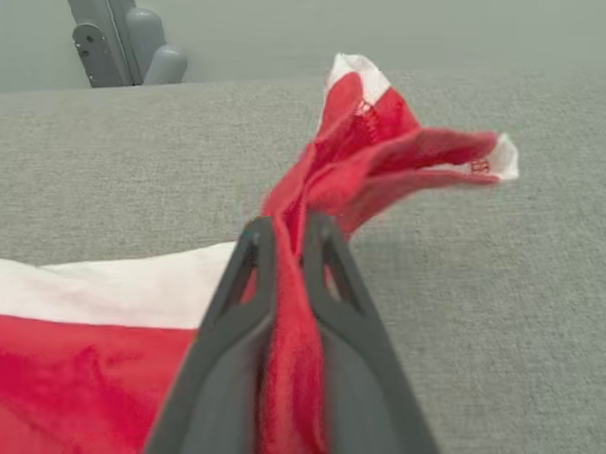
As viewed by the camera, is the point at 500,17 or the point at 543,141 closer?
the point at 543,141

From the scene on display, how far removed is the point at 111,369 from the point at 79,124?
0.579 ft

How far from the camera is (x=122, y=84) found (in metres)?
0.65

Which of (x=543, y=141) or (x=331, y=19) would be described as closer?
(x=543, y=141)

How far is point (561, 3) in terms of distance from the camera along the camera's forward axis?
617 millimetres

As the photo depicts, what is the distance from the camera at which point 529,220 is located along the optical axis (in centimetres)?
26.1

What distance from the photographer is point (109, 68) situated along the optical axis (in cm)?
63.6

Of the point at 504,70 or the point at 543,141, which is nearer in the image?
the point at 543,141

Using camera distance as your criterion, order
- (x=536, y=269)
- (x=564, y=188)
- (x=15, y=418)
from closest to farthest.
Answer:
(x=15, y=418), (x=536, y=269), (x=564, y=188)

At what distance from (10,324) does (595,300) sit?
0.23 m

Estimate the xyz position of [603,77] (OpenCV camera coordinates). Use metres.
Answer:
(0.183, -0.092, 0.344)

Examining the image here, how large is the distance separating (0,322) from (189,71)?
0.53 meters

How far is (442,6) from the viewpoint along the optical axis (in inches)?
24.17

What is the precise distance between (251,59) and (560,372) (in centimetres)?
53.1

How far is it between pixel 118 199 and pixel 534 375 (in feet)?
0.64

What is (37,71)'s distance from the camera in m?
0.64

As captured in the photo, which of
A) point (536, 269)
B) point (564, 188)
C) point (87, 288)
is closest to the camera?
point (87, 288)

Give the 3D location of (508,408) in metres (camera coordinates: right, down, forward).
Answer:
(0.073, 0.065, 0.208)

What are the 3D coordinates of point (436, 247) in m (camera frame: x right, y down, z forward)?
(0.059, 0.009, 0.250)

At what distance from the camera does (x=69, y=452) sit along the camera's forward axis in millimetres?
170

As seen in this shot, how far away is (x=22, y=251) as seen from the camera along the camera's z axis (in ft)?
0.80

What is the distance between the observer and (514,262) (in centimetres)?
24.7

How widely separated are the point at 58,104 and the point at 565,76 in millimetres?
311
